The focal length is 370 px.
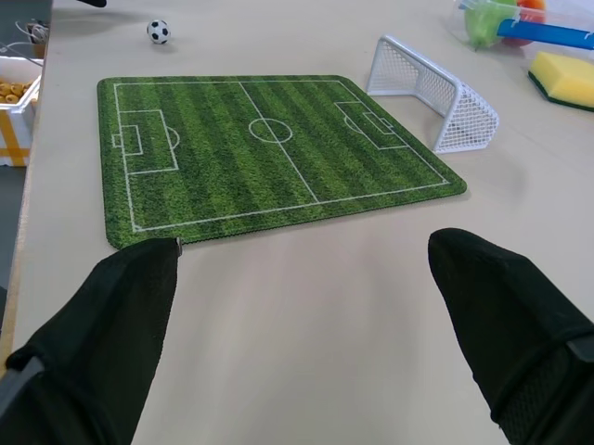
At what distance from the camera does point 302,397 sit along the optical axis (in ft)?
0.439

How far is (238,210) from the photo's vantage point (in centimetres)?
20.3

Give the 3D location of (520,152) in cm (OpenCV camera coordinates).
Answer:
(19.4, -5.8, 30.9)

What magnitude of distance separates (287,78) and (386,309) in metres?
0.259

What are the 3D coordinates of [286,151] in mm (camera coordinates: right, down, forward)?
(-4, -48, 255)

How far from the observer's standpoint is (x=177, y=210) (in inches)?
7.73

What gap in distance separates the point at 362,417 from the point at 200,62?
1.098 feet

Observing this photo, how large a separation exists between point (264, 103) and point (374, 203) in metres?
0.139

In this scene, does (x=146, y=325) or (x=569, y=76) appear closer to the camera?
(x=146, y=325)

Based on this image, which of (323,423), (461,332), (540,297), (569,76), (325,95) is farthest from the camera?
(569,76)

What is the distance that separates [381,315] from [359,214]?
70mm

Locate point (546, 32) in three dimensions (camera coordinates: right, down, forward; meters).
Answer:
(0.353, -0.262, 0.504)

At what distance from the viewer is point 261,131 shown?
0.271m

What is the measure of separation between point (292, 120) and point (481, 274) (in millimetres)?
233

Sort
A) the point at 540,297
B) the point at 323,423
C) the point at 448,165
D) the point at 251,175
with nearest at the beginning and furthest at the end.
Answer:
the point at 540,297, the point at 323,423, the point at 251,175, the point at 448,165

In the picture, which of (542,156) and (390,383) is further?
(542,156)

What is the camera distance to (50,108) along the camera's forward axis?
0.257 metres

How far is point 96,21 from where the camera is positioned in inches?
15.60

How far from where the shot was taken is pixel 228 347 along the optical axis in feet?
0.474

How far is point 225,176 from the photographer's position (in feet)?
0.735

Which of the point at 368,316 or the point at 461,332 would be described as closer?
the point at 461,332

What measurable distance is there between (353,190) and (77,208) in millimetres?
157

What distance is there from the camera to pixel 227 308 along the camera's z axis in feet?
0.519
